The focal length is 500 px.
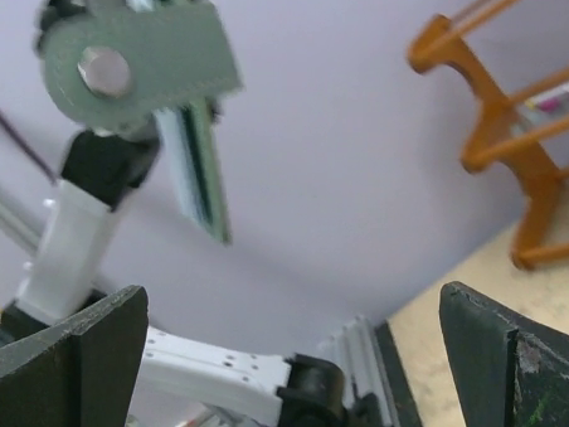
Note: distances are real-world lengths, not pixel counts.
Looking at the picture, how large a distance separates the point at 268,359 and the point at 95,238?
230 millimetres

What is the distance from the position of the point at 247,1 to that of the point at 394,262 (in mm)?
452

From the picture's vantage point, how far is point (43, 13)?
0.37 metres

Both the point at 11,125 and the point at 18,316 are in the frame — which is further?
the point at 11,125

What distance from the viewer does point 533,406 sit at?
0.09 m

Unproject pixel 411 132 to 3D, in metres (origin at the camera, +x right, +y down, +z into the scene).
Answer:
(0.190, -0.120, 0.742)

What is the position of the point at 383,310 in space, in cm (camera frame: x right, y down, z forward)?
(16.9, 16.6, 83.5)

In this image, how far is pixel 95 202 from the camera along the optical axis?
1.418 feet

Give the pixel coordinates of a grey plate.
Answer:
(155,58)

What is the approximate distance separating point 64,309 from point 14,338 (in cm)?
6.0

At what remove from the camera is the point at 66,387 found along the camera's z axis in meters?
0.10

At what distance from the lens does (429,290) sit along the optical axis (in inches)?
30.17

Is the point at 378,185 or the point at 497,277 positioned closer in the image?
the point at 497,277

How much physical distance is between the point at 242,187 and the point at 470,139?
0.34 meters

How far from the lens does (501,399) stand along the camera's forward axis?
0.336 ft

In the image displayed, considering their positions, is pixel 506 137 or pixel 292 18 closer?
pixel 506 137

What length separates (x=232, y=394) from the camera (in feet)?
1.72

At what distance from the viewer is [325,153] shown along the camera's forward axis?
756 mm
